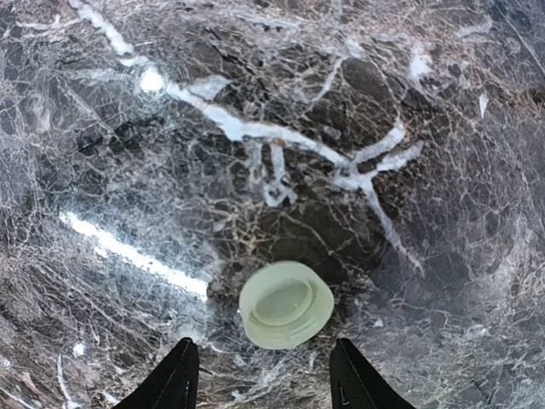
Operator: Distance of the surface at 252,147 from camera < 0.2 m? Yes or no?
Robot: yes
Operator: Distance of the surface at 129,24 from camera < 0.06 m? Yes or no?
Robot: no
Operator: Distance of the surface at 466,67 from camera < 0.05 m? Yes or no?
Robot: no
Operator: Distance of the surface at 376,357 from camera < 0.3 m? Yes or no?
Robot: yes
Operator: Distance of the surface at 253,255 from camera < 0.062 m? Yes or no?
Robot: no
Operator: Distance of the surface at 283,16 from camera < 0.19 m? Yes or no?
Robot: yes
